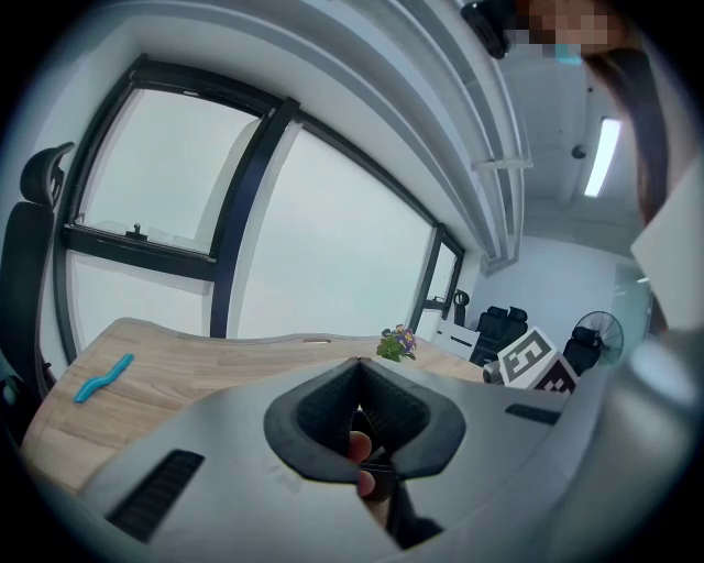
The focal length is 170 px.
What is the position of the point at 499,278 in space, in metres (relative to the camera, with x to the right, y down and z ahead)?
(2.611, -0.013, 2.441)

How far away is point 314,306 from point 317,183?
0.728 metres

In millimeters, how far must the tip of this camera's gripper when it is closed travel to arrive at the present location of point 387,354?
414

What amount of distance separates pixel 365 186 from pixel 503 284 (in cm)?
299.5

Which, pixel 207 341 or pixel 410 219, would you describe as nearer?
pixel 207 341

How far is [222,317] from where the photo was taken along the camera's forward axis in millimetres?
607

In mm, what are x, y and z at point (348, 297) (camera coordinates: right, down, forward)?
(-51, 126, 1153)

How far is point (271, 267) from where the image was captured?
0.802m

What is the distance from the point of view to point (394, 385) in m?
0.071

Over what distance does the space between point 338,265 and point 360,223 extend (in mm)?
320

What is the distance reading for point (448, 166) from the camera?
40.55 inches

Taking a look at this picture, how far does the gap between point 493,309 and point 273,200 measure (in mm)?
3102

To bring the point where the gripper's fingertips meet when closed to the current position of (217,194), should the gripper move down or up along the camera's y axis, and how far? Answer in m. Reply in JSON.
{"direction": "up", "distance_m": 0.427}

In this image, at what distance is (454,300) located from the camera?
1.530 meters

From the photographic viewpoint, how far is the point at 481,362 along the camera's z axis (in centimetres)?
109.4

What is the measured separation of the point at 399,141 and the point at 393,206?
21.29 inches

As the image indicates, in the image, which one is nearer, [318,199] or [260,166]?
[260,166]

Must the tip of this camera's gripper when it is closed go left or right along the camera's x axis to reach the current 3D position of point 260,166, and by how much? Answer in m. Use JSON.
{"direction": "left", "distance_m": 0.413}

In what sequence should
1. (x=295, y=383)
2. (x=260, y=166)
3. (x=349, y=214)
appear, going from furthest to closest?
(x=349, y=214), (x=260, y=166), (x=295, y=383)

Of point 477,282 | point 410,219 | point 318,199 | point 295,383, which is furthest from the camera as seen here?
point 477,282

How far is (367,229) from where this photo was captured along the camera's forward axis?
1.131 meters

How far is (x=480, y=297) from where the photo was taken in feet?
8.622

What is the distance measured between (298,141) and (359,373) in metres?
1.054

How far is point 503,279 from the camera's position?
2399mm

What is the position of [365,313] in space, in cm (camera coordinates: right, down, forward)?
(8.2, 27.5, 129.9)

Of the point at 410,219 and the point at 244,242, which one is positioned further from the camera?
the point at 410,219

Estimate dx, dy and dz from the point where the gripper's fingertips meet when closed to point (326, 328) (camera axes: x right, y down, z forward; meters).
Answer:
(-0.208, 0.281, 0.987)
